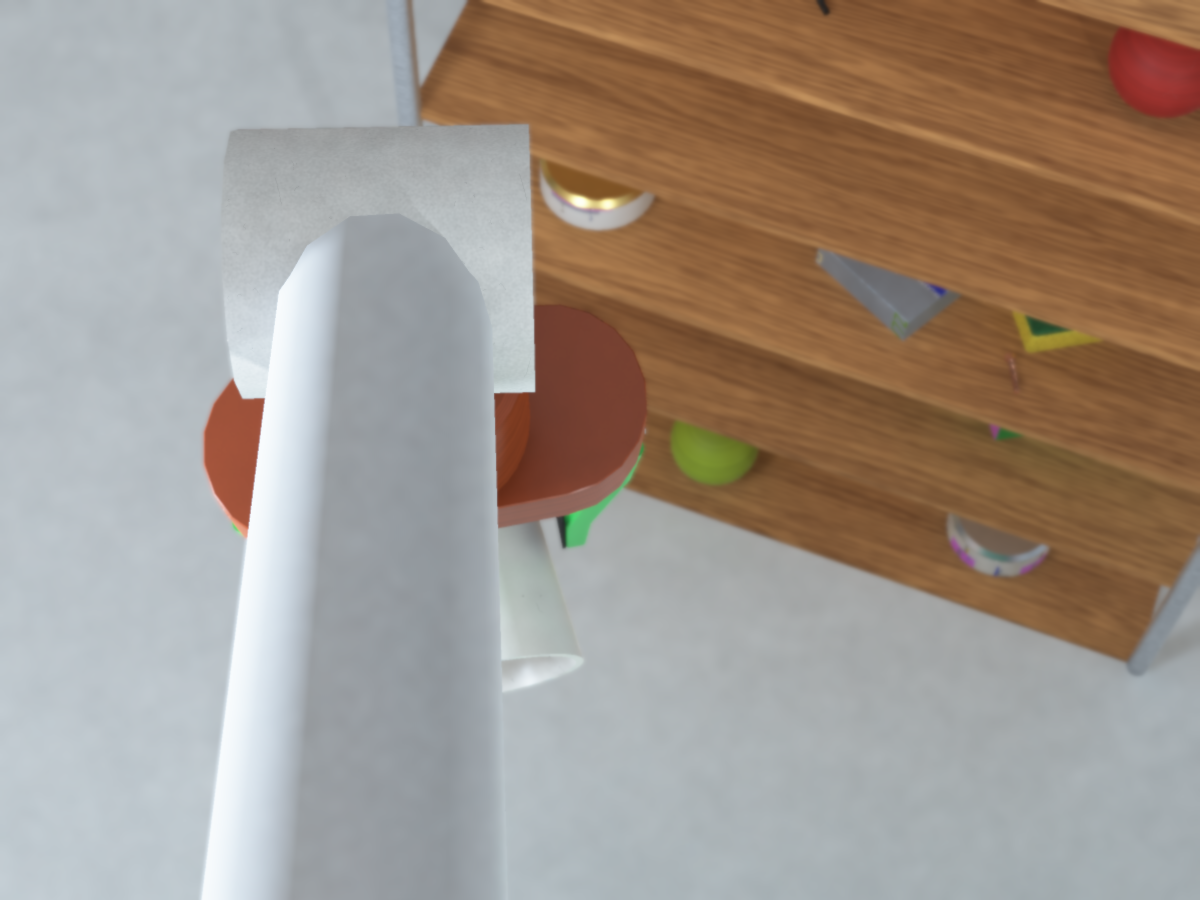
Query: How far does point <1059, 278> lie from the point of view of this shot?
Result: Measured from the camera, point <1059, 278> is 4.5 feet away.
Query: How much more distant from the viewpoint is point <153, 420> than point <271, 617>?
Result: Taking point <271, 617> as the reference, point <153, 420> is farther away by 4.7 feet.
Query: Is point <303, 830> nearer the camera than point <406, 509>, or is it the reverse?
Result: Of point <303, 830> and point <406, 509>, nearest the camera position is point <303, 830>.
